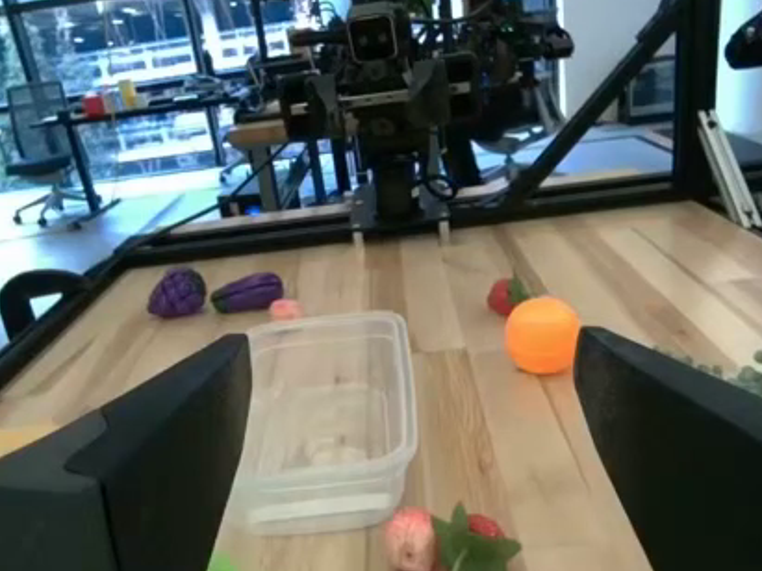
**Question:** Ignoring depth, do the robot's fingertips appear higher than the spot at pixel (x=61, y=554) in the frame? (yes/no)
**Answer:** Yes.

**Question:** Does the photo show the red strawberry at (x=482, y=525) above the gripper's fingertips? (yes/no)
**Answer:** No.

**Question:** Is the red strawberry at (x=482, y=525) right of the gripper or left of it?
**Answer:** My answer: right.

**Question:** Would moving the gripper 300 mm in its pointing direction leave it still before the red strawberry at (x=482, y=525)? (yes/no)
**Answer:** No.

